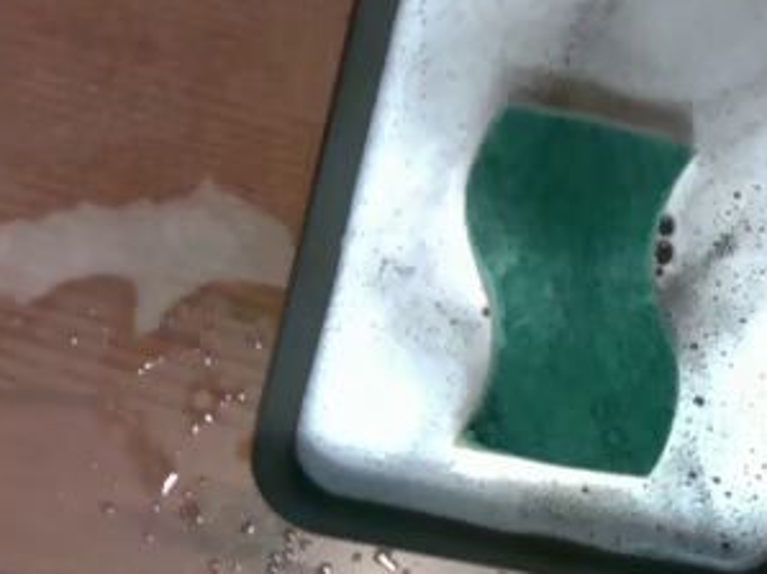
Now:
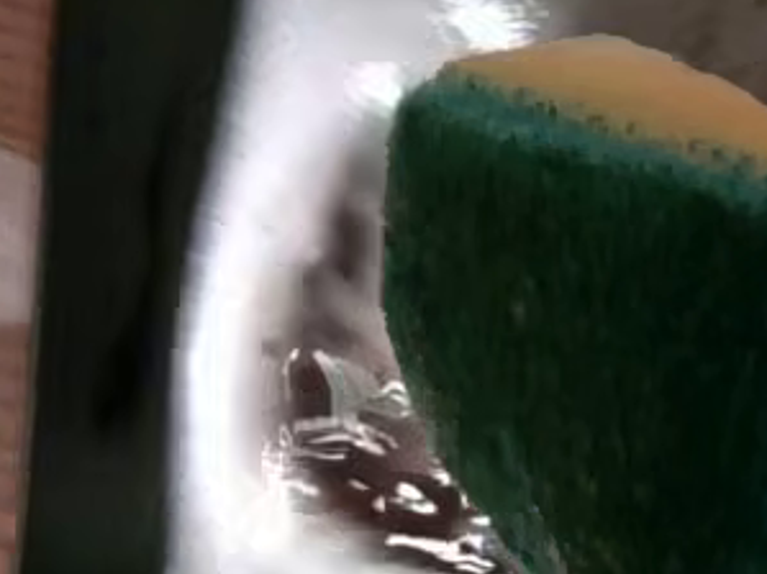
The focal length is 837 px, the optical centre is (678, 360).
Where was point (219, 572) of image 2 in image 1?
[338, 401]
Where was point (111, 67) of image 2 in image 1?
[327, 136]
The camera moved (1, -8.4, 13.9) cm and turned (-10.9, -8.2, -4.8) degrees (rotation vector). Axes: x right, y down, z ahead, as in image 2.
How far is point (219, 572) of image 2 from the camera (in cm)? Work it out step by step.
Match in image 1: (338, 401)
Lens distortion: small
With the camera's turn undone = (338, 401) rotated by (10.9, 8.2, 4.8) degrees = (472, 220)
Disparity in y = 220 − 572 = -352 px
Pixels from centre = 220 − 360 = -140 px
Depth = (focal length × move down − pixels from centre × move ahead) ÷ disparity = (837 × (-8.4) − (-140) × 13.9) ÷ (-352) = (-7030.8 − (-1946)) ÷ (-352) = -5084.8 ÷ (-352) = 14.4 cm
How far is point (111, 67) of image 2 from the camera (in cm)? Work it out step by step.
Match in image 1: (327, 136)
Lens distortion: too large to triangulate
Depth ≈ 10.4 cm
